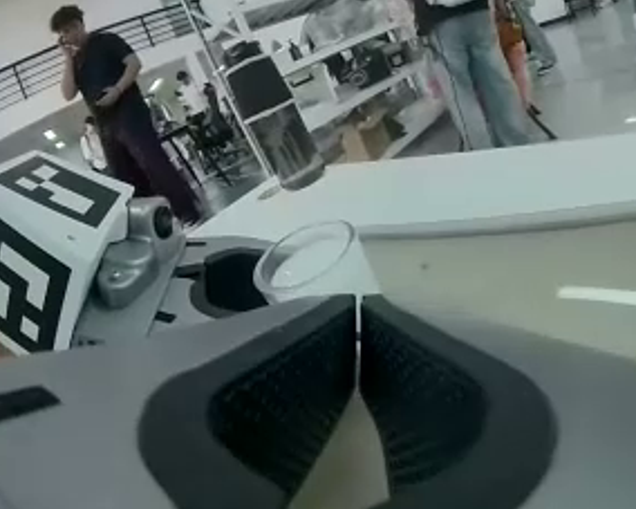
Query: Please compute the straight-line distance between pixel 50,189 and pixel 393,245.
A. 25.2 cm
B. 118.4 cm
C. 54.7 cm
Result: A
Query: Please compute the straight-line distance between pixel 491,39 and pixel 623,301.
A. 157.0 cm
B. 76.1 cm
Result: A
Query: Please report the distance between the lens and pixel 386,52.
A. 133.6 cm
B. 245.5 cm
Result: B
